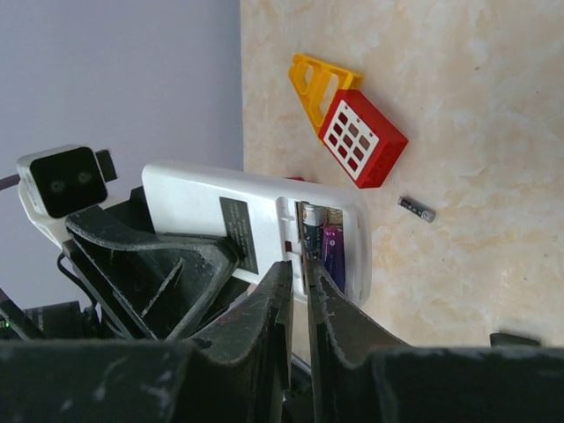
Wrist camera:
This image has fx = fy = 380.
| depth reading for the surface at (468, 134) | 13 in. |
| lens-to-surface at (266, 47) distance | 24 in. |
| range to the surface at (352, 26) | 17 in. |
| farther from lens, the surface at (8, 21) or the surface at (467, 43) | The surface at (8, 21). |
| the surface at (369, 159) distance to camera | 15 in. |
